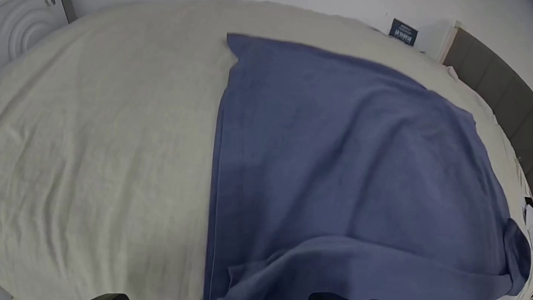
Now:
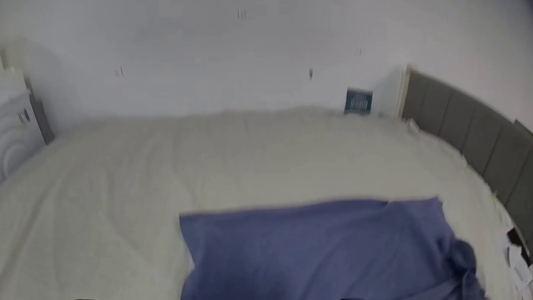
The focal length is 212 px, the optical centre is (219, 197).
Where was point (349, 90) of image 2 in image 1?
[395, 20]
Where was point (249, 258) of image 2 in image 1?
[301, 68]
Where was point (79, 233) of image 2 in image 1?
[110, 51]
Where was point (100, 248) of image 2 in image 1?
[134, 55]
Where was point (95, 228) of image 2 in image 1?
[129, 46]
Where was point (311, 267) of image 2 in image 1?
[363, 92]
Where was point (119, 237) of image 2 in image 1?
[157, 47]
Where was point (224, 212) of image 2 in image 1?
[273, 41]
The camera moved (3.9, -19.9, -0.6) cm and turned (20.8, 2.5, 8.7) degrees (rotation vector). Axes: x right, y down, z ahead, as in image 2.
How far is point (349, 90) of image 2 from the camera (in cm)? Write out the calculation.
In image 1: (395, 20)
Lens distortion: too large to triangulate
Estimated depth ≈ 92.1 cm
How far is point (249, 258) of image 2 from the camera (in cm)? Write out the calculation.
In image 1: (301, 68)
Lens distortion: too large to triangulate
Estimated depth ≈ 33.4 cm
